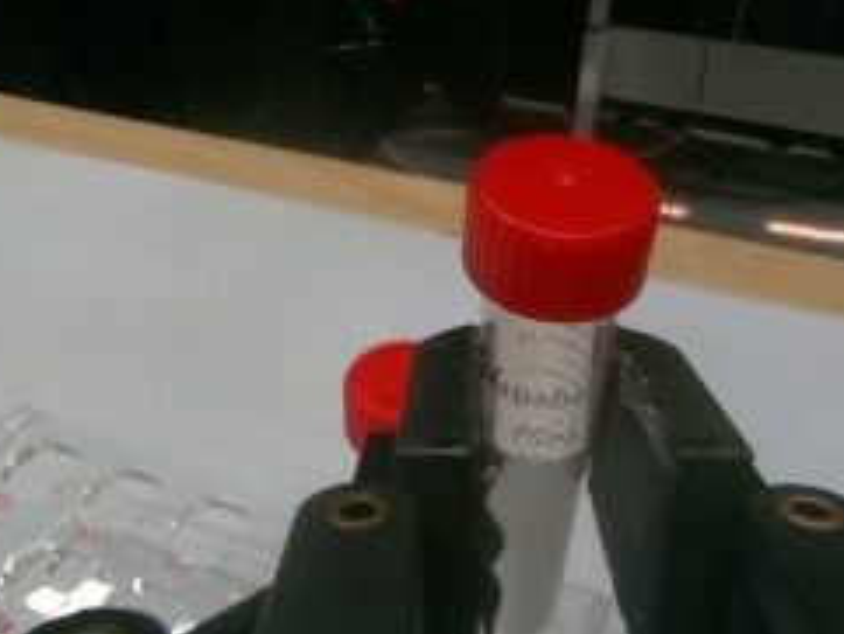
Operator: Set the gripper width for the red cap seen at (562, 194): how wide is it?
Robot: Approximately 18 millimeters.
Operator: please estimate depth for the red cap seen at (562, 194)
Robot: Approximately 72 millimeters.
